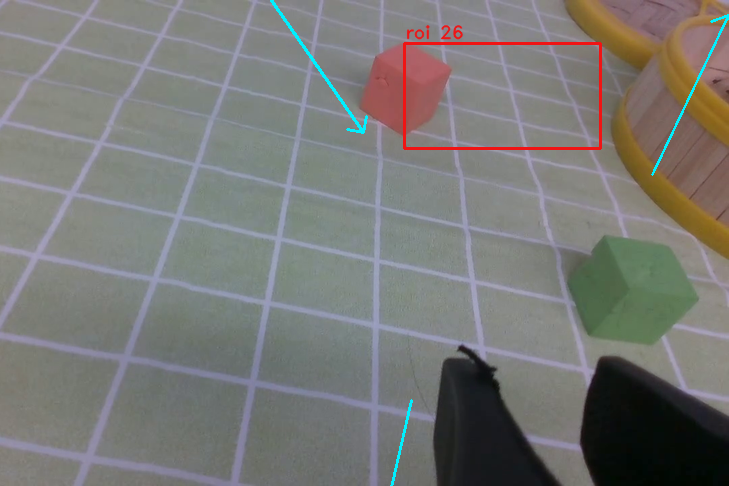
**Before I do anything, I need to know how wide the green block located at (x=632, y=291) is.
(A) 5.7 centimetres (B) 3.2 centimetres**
A

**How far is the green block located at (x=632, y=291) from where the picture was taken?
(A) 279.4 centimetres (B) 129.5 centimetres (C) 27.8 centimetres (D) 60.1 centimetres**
C

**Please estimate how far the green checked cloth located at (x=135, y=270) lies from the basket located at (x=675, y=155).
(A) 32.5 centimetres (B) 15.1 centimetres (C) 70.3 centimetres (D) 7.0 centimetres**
A

